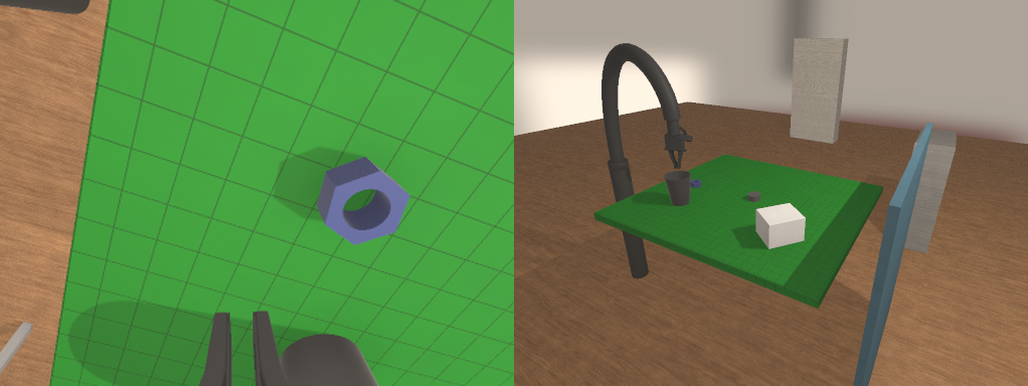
- Camera distance of the nut seen at (369, 216), in millimeters?
= 178
- Not the pixel distance, the real one: how far is the nut seen at (369, 216) from point (122, 153), in millimeters?
= 141
- What's the z-distance of point (187, 196) from the camera, in millimeters?
= 179
- Work out how far point (122, 153) is from the camera's viewpoint. Give it in millimeters.
= 165
- What's the z-distance of point (485, 137) from the camera, in millimeters?
= 170
